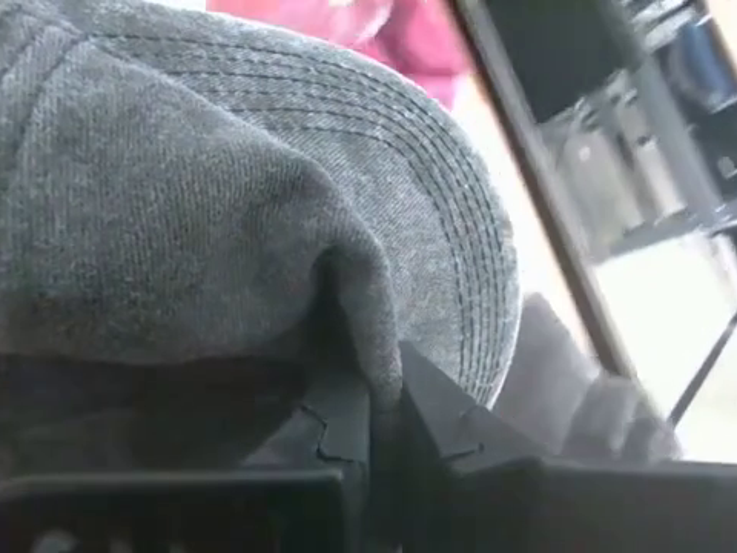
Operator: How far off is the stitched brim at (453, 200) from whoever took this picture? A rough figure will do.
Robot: 12 centimeters
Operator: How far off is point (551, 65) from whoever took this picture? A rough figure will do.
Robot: 231 centimeters
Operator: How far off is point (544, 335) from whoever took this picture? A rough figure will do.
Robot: 35 centimeters
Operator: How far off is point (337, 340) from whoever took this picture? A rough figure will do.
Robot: 9 centimeters
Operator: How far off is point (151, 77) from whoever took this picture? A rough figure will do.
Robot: 9 centimeters
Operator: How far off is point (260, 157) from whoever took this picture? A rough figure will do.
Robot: 9 centimeters
